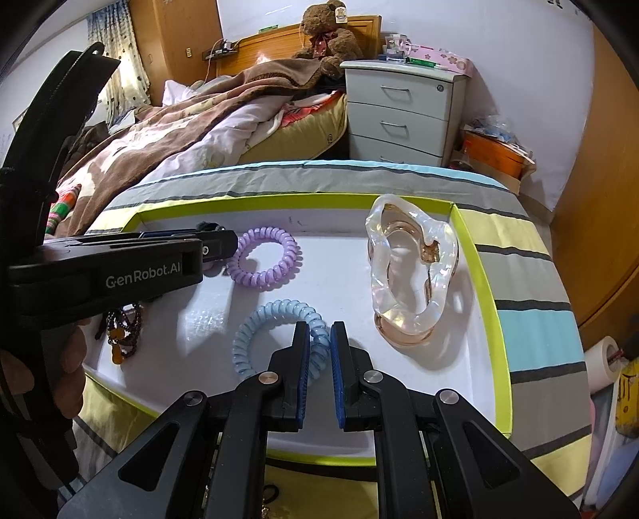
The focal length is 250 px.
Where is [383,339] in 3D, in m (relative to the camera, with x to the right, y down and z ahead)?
(0.036, 0.039, 0.129)

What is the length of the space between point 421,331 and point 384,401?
1.81 inches

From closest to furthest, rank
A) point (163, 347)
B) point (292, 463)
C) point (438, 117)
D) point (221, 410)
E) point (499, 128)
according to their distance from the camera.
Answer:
1. point (221, 410)
2. point (292, 463)
3. point (163, 347)
4. point (438, 117)
5. point (499, 128)

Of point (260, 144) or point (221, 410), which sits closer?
point (221, 410)

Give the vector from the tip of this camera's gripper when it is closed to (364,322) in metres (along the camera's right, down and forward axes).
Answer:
(0.026, -0.005, 0.008)

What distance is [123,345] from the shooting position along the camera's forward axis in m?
0.127

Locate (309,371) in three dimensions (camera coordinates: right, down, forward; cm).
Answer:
(-0.4, 5.2, 11.7)

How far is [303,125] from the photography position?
2.426 feet

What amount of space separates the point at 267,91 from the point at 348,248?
2.585ft

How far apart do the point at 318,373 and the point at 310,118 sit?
0.859 m

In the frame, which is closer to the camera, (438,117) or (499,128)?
(438,117)

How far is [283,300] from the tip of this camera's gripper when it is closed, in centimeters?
3.3

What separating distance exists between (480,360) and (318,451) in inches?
3.69

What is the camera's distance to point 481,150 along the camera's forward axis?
2.472 ft

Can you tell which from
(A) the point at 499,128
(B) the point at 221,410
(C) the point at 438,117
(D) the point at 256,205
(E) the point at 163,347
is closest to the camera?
(B) the point at 221,410

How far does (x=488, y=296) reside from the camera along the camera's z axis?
0.104 metres

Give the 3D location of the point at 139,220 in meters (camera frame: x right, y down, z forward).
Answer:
(-0.174, -0.047, 0.190)

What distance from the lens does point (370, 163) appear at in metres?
0.251

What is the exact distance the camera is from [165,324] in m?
0.144

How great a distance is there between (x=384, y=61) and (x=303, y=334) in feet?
3.422

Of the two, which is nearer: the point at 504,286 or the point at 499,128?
the point at 504,286

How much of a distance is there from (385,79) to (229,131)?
21.16 inches

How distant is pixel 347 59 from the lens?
73.2cm

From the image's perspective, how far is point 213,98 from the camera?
0.808 meters

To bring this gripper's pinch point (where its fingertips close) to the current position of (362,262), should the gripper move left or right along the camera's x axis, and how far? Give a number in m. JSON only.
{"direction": "right", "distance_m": 0.029}

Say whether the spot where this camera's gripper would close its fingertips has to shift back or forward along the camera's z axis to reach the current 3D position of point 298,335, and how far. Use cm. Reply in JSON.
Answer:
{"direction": "back", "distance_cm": 2.6}

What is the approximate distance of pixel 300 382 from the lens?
0.075m
